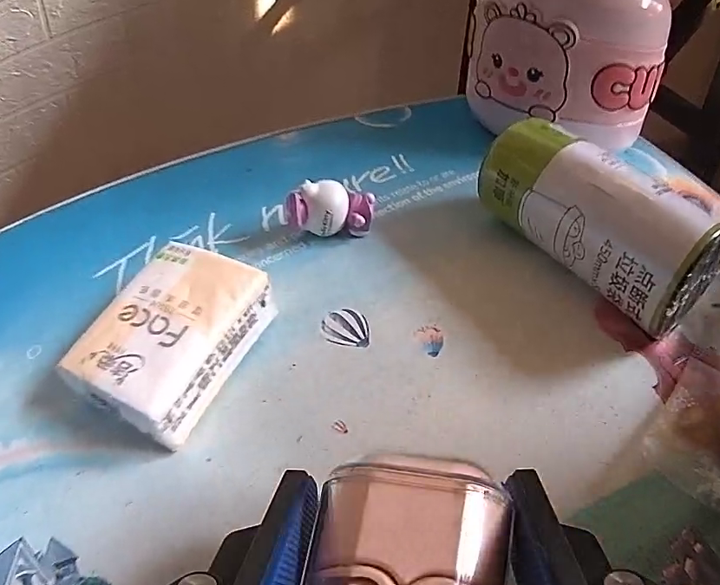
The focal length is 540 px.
Tell me if the tissue pack near 169,348 is farther away than point 571,99.
Answer:
no
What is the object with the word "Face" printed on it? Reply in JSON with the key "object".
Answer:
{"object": "tissue pack"}
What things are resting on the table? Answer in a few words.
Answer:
tissue pack, small figurine, green and white roll, pink container
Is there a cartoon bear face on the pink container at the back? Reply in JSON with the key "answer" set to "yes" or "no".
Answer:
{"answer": "yes"}
